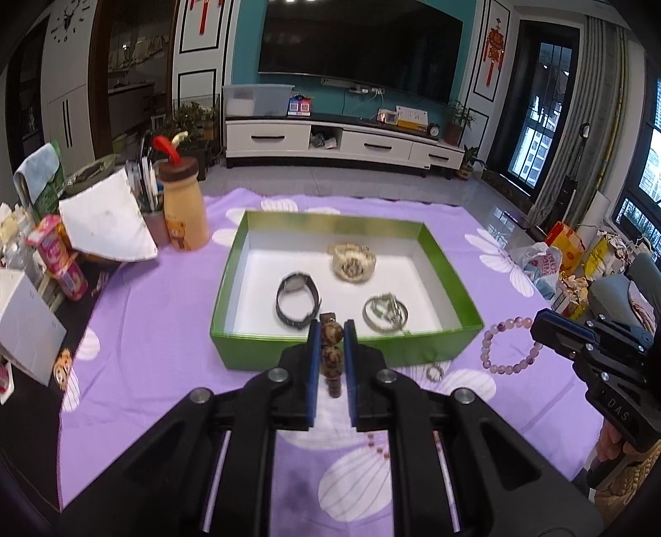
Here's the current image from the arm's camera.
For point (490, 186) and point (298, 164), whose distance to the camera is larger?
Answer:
point (490, 186)
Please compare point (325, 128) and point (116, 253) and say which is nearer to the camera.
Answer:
point (116, 253)
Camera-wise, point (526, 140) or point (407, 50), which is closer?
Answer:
point (407, 50)
